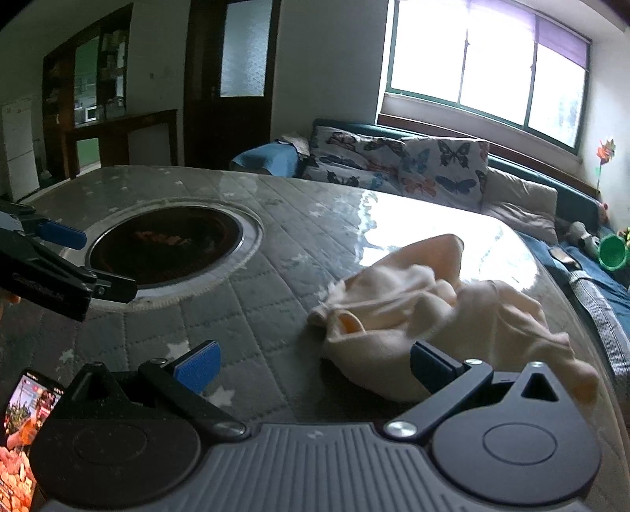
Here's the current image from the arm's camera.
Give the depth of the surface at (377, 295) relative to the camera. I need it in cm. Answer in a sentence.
The estimated depth of the surface at (377, 295) from the camera is 24.8 cm.

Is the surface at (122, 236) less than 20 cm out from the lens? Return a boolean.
false

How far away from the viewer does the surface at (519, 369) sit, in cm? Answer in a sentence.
Seen from the camera, the surface at (519, 369) lies at a depth of 17.8 cm.

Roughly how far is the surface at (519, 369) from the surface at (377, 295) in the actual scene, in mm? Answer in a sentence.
A straight line from the surface at (519, 369) to the surface at (377, 295) would be 138 mm long.

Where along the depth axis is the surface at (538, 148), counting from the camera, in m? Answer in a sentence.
The range from the camera to the surface at (538, 148) is 1.906 m.

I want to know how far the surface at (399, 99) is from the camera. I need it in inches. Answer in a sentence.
The estimated depth of the surface at (399, 99) from the camera is 83.5 in.

